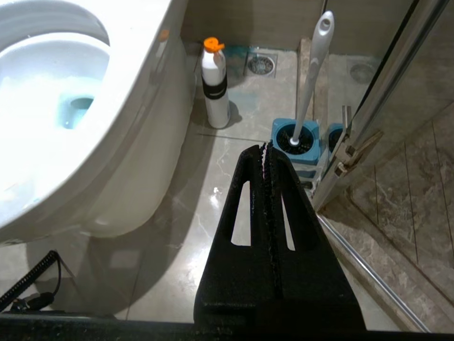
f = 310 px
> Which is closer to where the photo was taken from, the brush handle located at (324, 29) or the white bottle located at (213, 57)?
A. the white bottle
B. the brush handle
B
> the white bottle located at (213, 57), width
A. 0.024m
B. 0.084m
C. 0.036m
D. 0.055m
D
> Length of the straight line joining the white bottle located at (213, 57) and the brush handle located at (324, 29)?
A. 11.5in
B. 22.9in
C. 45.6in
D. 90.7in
A
